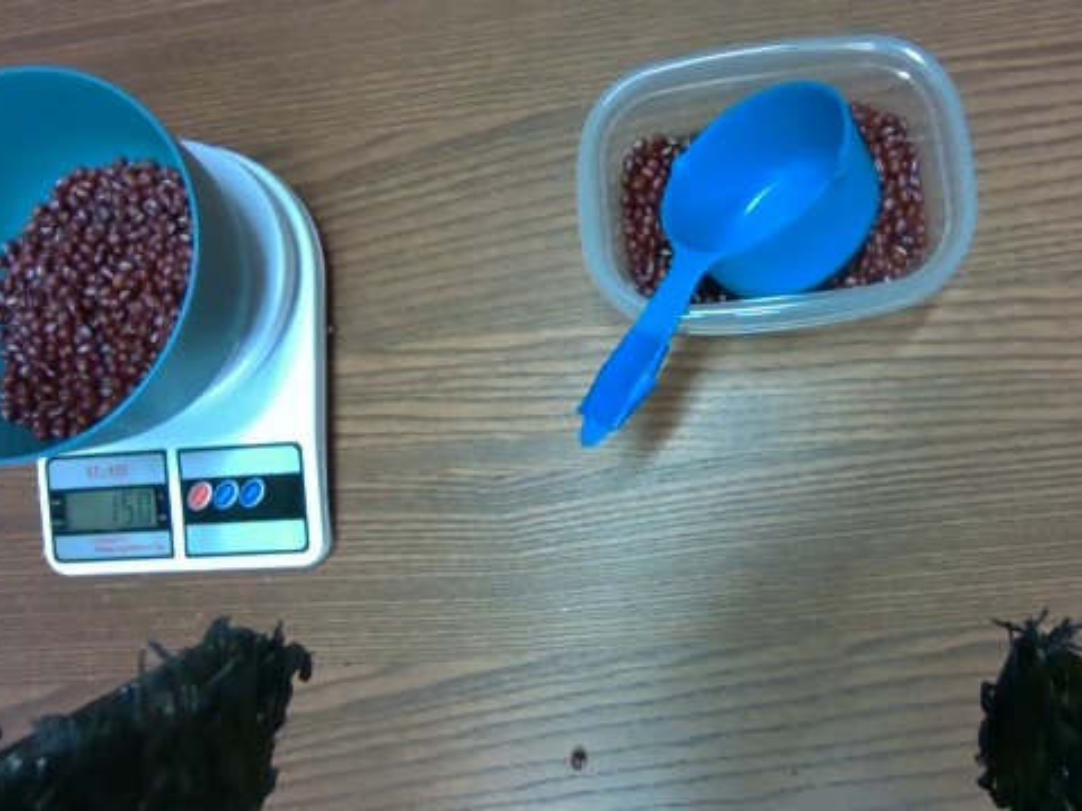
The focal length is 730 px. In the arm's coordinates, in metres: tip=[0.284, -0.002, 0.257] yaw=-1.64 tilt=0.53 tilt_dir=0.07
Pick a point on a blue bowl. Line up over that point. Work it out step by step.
Blue bowl: at (30, 122)
Where the gripper would land: (695, 523)
Offset right in the picture: about -0.299 m
Offset up in the picture: about 0.183 m
Picture right, in the arm's axes = (cos(yaw), sin(yaw)) = (cos(-1.64), sin(-1.64)) = (-0.069, -0.998)
Picture up, in the arm's axes = (-sin(yaw), cos(yaw)) = (0.998, -0.069)
Move = offset right * picture right + offset up * picture up = -0.299 * (-0.069, -0.998) + 0.183 * (0.998, -0.069) = (0.203, 0.286) m
New position = tip + move = (0.284, -0.002) + (0.203, 0.286) = (0.487, 0.284) m
Distance to move = sqrt(0.203^2 + 0.286^2) = 0.351 m
Already lined up (within 0.02 m)? 0.351 >= 0.02, so no
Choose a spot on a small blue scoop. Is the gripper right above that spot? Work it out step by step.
Small blue scoop: at (756, 165)
Where the gripper would land: (695, 523)
Offset right in the picture: about 0.030 m
Offset up in the picture: about 0.166 m
Picture right, in the arm's axes = (cos(yaw), sin(yaw)) = (cos(-1.64), sin(-1.64)) = (-0.069, -0.998)
Picture up, in the arm's axes = (-sin(yaw), cos(yaw)) = (0.998, -0.069)
Move = offset right * picture right + offset up * picture up = 0.030 * (-0.069, -0.998) + 0.166 * (0.998, -0.069) = (0.164, -0.041) m
New position = tip + move = (0.284, -0.002) + (0.164, -0.041) = (0.448, -0.043) m
Distance to move = sqrt(0.164^2 + (-0.041)^2) = 0.169 m
Lined up (within 0.02 m)? 0.169 >= 0.02, so no
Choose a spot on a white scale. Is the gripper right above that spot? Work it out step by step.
White scale: at (194, 496)
Where the gripper would land: (695, 523)
Offset right in the picture: about -0.253 m
Offset up in the picture: about 0.012 m
Picture right, in the arm's axes = (cos(yaw), sin(yaw)) = (cos(-1.64), sin(-1.64)) = (-0.069, -0.998)
Picture up, in the arm's axes = (-sin(yaw), cos(yaw)) = (0.998, -0.069)
Move = offset right * picture right + offset up * picture up = -0.253 * (-0.069, -0.998) + 0.012 * (0.998, -0.069) = (0.029, 0.252) m
New position = tip + move = (0.284, -0.002) + (0.029, 0.252) = (0.313, 0.250) m
Distance to move = sqrt(0.029^2 + 0.252^2) = 0.254 m
Lined up (within 0.02 m)? 0.254 >= 0.02, so no
